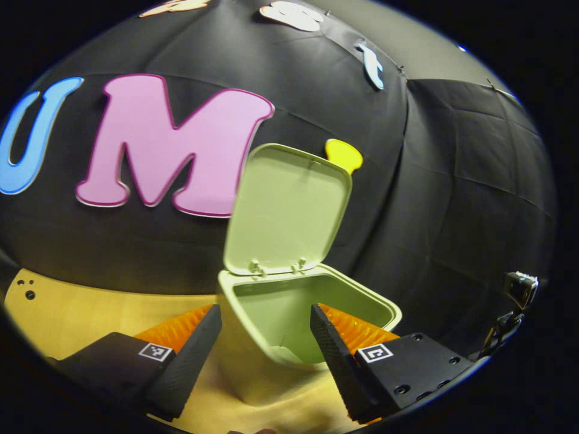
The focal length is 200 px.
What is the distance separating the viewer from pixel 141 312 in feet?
1.077

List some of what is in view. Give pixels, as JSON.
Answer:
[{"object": "bin", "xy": [301, 313]}]

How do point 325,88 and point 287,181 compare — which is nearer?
point 287,181

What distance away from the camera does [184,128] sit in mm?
286

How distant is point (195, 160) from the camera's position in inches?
12.62

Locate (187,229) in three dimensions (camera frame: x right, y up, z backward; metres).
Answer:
(-0.216, -0.029, -0.368)

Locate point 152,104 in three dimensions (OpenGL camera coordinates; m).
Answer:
(-0.242, 0.243, -0.229)

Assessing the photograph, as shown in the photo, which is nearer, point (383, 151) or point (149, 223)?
point (149, 223)

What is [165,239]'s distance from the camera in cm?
34.8

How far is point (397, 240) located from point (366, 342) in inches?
30.50

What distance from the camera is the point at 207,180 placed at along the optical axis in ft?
1.142

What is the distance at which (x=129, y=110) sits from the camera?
207 millimetres

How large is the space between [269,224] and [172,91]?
0.341m

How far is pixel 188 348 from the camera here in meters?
0.070

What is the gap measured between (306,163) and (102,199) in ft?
1.232

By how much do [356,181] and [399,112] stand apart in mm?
547

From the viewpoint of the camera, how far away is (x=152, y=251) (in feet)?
1.118

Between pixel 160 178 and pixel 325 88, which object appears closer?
pixel 160 178
